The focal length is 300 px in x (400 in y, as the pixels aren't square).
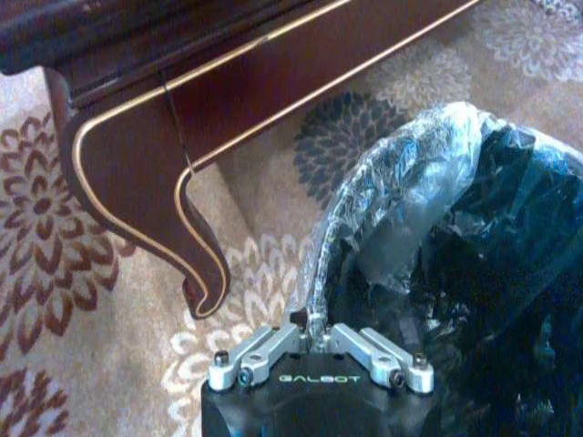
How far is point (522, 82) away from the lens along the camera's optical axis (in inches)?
37.33

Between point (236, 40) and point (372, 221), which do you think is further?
point (236, 40)

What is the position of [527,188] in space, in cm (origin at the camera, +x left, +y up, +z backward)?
(-16.6, 1.7, -21.0)

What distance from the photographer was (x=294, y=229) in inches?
28.62

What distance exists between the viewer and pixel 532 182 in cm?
20.7

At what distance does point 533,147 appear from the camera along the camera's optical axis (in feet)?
0.66

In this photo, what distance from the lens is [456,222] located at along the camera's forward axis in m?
0.23

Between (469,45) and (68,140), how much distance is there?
1181 mm

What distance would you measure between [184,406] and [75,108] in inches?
17.71

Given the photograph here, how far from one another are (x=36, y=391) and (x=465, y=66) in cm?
131.5

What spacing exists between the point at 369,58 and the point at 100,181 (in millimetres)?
400

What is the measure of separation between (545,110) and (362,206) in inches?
40.29

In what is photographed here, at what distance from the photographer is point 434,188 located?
0.21 m

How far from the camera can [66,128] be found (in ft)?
0.92

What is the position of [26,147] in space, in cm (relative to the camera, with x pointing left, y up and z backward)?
(78.0, 15.8, -85.2)

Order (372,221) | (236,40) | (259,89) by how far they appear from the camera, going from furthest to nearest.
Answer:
(259,89) > (236,40) > (372,221)

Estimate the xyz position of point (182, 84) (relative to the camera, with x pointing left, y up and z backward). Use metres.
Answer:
(0.122, 0.110, -0.318)

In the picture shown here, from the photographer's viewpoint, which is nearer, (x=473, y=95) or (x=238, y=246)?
(x=238, y=246)

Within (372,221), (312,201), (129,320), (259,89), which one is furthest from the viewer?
(312,201)

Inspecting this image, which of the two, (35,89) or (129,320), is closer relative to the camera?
(129,320)

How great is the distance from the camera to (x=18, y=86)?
0.96 m

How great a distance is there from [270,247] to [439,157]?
20.97 inches

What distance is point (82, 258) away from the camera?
70.1 centimetres
